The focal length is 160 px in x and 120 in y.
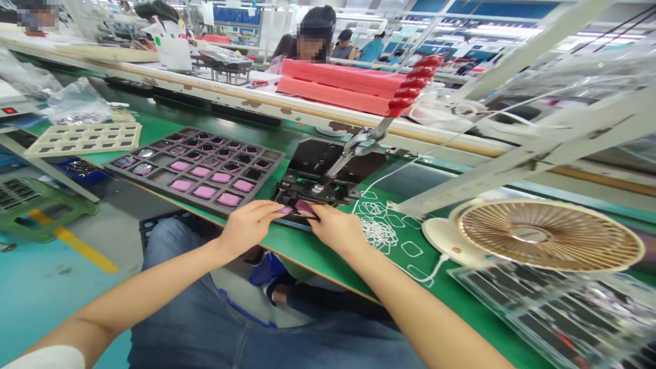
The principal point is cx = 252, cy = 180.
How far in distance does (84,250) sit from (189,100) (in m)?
1.30

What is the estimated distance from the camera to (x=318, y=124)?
0.40 m

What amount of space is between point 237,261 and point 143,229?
592 millimetres

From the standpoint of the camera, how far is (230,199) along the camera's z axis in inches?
15.60

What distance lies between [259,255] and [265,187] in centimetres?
54.9

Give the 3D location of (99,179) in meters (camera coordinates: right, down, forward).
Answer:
(-1.179, -0.010, 1.253)

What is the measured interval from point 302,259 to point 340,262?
8.1 cm

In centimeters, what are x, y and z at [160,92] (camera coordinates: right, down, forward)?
(-58.4, -74.5, 104.0)

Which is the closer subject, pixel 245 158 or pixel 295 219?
pixel 295 219

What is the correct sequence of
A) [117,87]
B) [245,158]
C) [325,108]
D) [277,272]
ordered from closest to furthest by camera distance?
[325,108] < [245,158] < [277,272] < [117,87]

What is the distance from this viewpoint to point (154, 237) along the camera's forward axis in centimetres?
49.1

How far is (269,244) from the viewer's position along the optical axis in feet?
1.18

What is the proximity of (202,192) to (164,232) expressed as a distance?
24.3cm

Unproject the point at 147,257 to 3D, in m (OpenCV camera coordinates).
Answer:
(-0.291, 0.284, 0.453)

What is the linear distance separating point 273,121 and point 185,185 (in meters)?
0.68

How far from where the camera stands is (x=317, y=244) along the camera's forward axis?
366mm

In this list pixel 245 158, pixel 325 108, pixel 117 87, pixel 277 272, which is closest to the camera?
pixel 325 108

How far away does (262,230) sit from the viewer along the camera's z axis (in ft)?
0.98

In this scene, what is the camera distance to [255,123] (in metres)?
0.92

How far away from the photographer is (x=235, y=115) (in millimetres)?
957

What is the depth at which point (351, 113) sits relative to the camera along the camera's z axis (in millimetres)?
361

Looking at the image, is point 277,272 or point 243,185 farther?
point 277,272
